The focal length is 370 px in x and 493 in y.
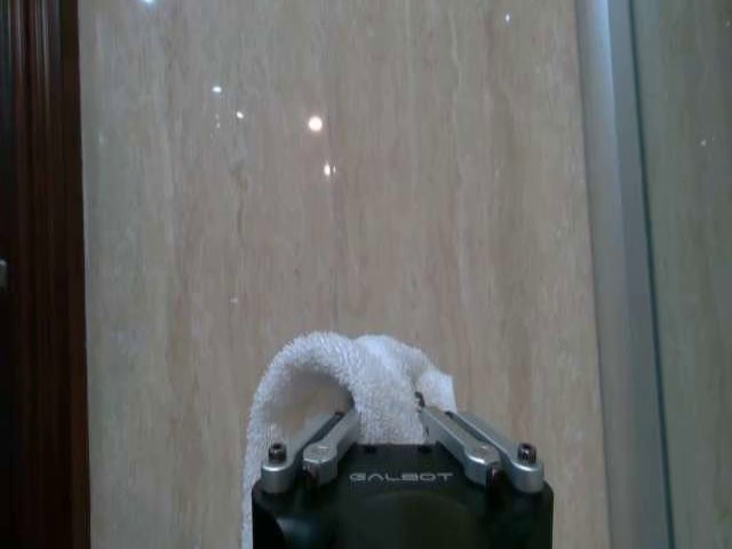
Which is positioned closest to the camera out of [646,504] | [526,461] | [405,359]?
[526,461]

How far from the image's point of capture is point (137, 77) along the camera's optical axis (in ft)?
1.192

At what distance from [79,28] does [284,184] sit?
0.754 ft

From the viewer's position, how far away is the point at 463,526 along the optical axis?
0.105 meters

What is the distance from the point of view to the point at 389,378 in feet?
0.542

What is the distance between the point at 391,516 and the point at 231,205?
0.305 metres

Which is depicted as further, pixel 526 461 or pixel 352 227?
pixel 352 227

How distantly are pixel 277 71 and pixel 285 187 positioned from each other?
0.087 m

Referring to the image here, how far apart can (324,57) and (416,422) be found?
0.301m

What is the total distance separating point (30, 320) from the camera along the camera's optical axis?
0.336m

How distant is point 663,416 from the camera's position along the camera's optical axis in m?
0.318

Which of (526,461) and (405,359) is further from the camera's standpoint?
(405,359)

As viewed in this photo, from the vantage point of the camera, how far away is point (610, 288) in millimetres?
336

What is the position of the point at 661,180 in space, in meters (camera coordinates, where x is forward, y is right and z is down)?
(0.332, 0.261, -0.067)

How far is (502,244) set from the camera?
0.360 metres

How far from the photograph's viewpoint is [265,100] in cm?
36.4

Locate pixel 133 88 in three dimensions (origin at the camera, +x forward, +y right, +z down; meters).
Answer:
(0.363, -0.232, -0.141)

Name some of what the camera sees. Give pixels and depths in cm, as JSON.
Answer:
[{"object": "towel", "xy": [333, 379], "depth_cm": 17.4}]
